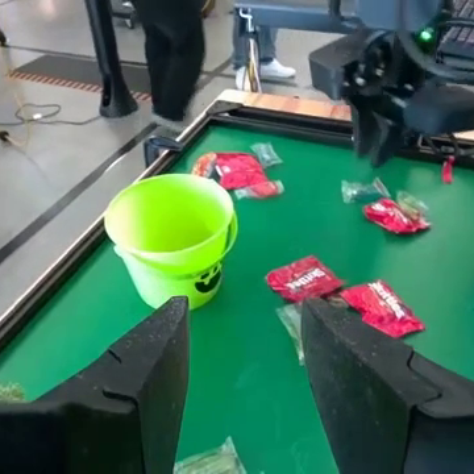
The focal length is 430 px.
Input: Could you estimate how far the red candy packet at [302, 281] is from the camera? (Unit: inches) Answer in JSON.
Output: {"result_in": 21.2}
Input: So is the red candy packet at [302, 281] left of the fingers, or right of them? Answer in JSON.
Output: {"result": "right"}
